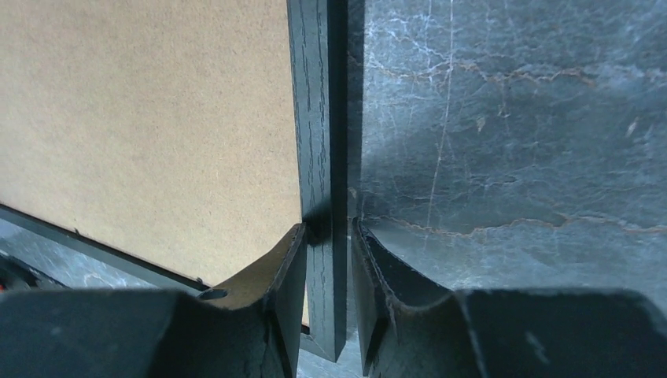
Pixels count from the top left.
### From the camera's point of view, is the surface at (112, 220) or the surface at (251, 207) farther away?
The surface at (112, 220)

### Depth reading at the surface at (322, 43)? Round it.
11 centimeters

### Say the depth of the surface at (438, 23). Round it.
10 centimeters

